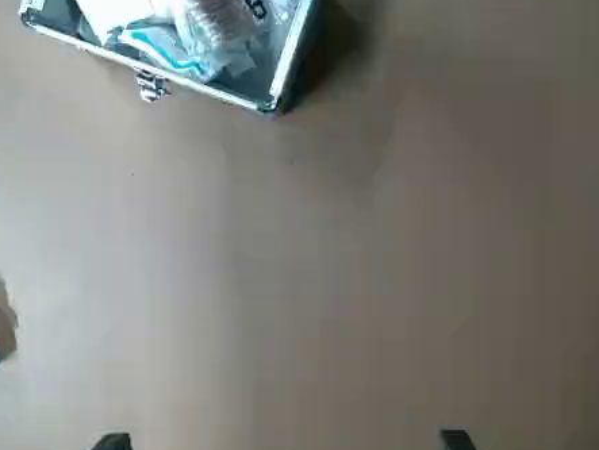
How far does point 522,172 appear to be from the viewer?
0.62 metres

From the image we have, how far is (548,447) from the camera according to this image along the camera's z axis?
66.7 cm

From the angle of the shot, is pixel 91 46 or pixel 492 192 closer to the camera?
pixel 91 46

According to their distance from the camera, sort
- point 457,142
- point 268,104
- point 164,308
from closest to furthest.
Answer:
point 268,104 < point 457,142 < point 164,308

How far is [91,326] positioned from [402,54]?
502 millimetres

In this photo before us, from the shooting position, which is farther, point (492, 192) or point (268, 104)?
point (492, 192)

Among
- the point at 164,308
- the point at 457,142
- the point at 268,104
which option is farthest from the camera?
the point at 164,308

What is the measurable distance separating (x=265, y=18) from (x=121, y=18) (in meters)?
0.15

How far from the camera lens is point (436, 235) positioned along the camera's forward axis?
632 mm

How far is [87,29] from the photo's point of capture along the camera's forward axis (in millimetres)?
588

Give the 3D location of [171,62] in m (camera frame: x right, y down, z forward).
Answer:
(-0.123, -0.156, 0.516)

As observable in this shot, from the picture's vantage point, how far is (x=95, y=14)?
52.6cm

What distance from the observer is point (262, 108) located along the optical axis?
505 millimetres

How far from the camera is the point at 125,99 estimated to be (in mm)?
622

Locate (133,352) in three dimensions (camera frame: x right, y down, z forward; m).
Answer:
(-0.211, 0.162, 0.665)

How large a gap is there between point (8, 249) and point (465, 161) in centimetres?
56.5

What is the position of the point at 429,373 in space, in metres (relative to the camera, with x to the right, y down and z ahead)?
(0.167, 0.191, 0.657)

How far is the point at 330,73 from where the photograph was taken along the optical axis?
0.61m

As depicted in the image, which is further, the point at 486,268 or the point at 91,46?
the point at 486,268

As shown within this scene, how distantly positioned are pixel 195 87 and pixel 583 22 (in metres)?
0.44

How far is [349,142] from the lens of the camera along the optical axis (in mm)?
620

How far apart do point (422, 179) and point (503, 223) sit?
114 mm
